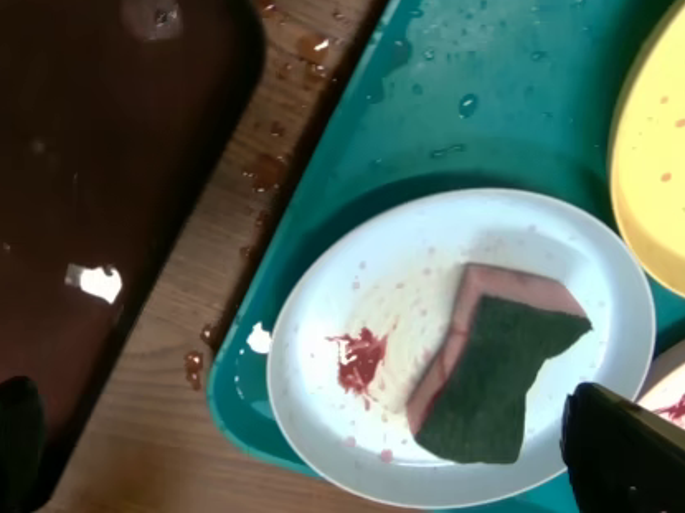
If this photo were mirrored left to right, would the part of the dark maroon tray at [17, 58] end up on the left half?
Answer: No.
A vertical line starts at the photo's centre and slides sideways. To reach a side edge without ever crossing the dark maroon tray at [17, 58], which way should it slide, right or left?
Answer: Right.
